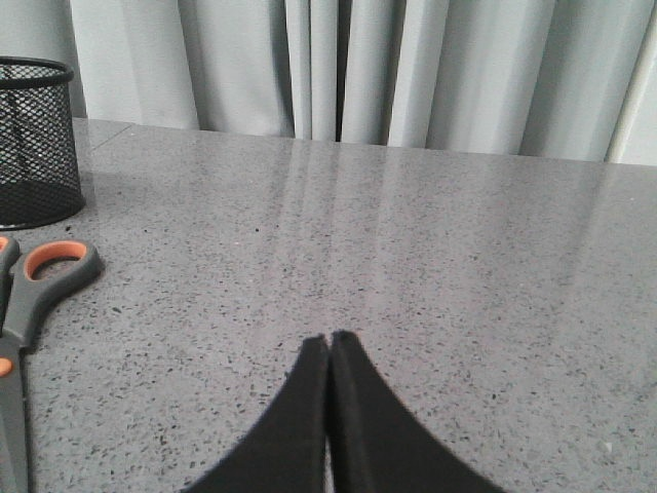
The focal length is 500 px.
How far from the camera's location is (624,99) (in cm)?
59.0

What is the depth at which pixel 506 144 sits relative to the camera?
607 millimetres

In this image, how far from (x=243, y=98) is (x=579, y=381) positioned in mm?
499

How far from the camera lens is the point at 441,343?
26.0 cm

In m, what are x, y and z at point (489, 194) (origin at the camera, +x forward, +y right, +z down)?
(0.473, 0.147, -0.039)

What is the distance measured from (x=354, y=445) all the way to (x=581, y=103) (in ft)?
2.040

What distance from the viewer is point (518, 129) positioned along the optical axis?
0.604 m

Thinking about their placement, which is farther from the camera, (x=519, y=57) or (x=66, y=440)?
(x=519, y=57)

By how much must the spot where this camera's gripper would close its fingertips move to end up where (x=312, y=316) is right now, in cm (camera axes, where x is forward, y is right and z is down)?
(15.5, -1.1, 1.2)

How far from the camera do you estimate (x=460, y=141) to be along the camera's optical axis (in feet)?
2.049

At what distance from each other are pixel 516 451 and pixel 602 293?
0.161 metres

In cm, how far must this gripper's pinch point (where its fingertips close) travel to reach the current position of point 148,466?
10.7

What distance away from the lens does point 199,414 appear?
0.676 ft

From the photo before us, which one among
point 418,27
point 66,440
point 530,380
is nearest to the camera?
point 66,440

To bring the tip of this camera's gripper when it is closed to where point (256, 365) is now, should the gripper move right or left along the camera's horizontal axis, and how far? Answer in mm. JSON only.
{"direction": "left", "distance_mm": 36}

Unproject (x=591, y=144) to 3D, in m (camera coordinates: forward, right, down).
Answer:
(0.606, 0.310, -0.110)

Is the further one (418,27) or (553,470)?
(418,27)

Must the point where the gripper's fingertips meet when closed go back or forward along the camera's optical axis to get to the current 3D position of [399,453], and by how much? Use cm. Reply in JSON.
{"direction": "back", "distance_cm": 4.9}

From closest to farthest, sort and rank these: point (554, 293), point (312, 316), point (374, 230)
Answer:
point (312, 316) → point (554, 293) → point (374, 230)

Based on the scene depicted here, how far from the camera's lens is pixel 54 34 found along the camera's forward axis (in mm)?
571

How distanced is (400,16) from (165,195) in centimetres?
34.7

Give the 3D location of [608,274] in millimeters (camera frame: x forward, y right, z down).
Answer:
(344, 187, 26)

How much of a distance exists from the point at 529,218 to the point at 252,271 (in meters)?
0.249

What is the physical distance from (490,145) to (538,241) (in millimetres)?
252

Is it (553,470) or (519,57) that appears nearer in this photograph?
(553,470)

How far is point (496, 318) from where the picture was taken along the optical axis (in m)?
0.285

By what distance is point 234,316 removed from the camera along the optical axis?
26.7 centimetres
